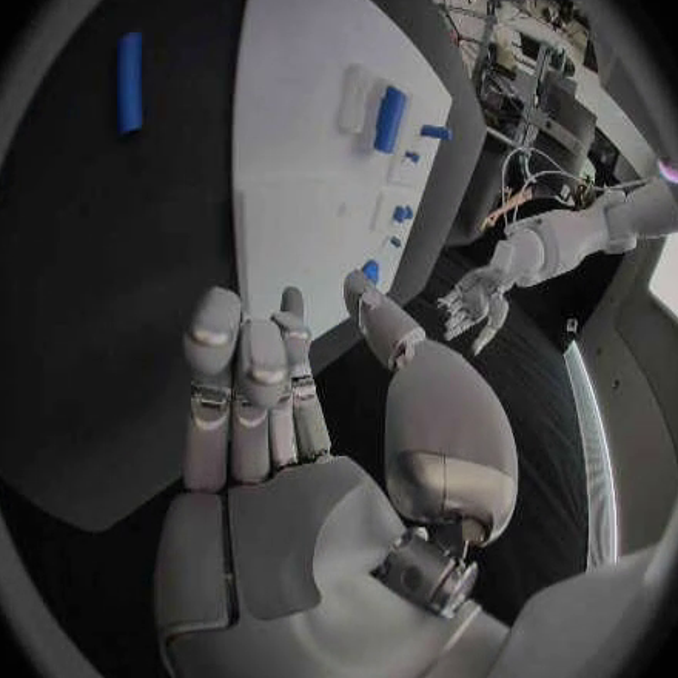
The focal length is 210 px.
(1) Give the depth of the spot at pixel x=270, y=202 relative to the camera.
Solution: 0.169m
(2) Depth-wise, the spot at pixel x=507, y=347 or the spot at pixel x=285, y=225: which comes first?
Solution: the spot at pixel x=285, y=225
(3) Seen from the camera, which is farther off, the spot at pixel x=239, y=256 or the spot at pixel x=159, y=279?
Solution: the spot at pixel x=239, y=256
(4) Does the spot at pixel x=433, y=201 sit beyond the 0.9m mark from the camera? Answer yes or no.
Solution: no
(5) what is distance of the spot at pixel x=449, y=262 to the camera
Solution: 2.197m
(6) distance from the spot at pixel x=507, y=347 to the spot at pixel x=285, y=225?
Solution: 2.131m
